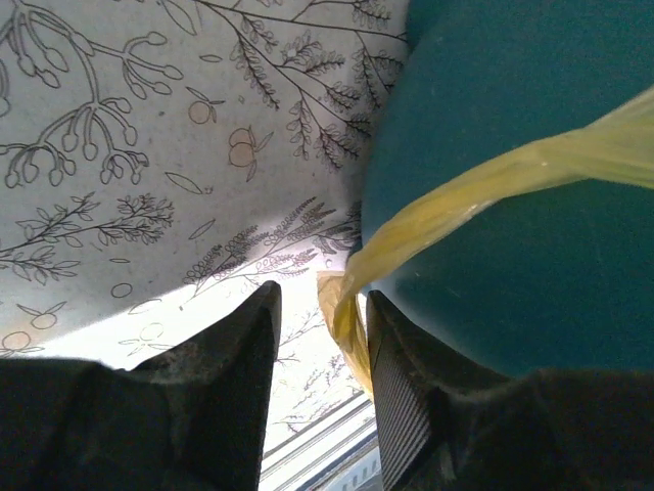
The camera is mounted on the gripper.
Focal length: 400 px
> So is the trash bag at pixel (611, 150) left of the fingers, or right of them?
Hmm, right.
